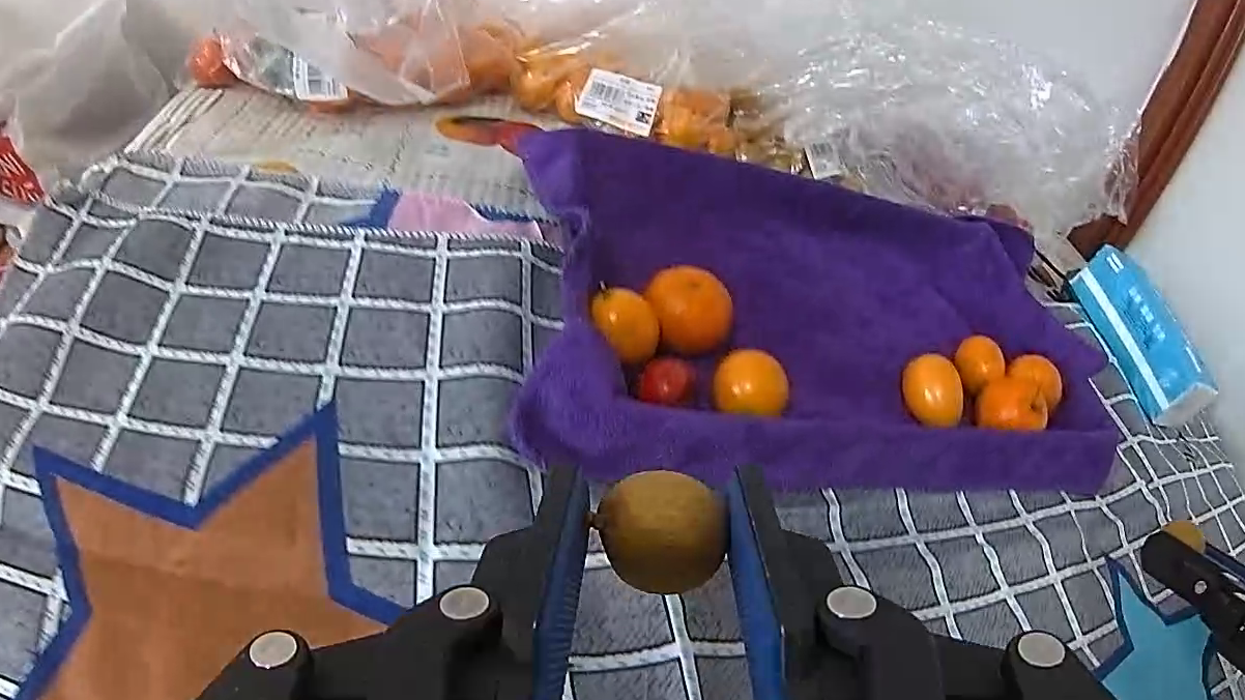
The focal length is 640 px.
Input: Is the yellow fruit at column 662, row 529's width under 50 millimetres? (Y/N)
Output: Y
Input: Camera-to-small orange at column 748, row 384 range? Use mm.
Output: 255 millimetres
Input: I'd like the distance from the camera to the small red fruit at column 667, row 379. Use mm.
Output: 253 millimetres
